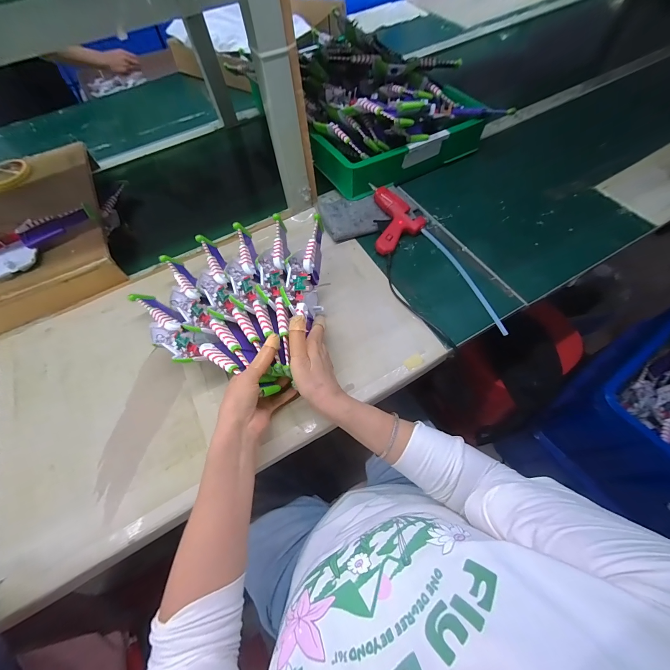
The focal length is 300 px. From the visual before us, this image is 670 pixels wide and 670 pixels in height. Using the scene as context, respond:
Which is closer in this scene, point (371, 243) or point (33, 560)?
point (33, 560)

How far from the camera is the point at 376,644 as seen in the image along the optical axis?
0.639ft

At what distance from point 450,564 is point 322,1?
1.520 meters

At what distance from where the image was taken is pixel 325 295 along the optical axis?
0.527 metres

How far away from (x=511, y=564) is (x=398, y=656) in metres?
0.092

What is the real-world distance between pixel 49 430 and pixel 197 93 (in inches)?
46.74

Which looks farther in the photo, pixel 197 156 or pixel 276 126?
pixel 197 156

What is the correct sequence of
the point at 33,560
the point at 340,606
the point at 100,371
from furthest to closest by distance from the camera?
1. the point at 100,371
2. the point at 33,560
3. the point at 340,606

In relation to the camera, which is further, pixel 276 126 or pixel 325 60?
pixel 325 60

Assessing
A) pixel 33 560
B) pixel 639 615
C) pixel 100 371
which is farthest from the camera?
pixel 100 371

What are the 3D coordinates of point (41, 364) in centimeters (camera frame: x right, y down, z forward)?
(-48.0, 4.8, 48.7)

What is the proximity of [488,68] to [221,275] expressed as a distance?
5.570 feet

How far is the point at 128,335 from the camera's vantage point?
50.9 centimetres

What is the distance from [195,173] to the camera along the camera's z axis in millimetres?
1328

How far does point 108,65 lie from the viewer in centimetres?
101.8

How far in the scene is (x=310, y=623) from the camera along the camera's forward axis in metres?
0.211

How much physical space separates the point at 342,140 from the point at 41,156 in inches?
27.21

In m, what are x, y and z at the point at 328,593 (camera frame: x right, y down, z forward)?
(-0.005, 0.195, 0.225)

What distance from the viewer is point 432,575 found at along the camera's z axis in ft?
0.692

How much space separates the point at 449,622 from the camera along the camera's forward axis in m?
0.188

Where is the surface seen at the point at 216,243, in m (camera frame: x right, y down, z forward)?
(-0.216, -0.167, 0.543)

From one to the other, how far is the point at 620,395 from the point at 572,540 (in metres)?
0.685

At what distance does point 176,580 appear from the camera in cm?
28.5
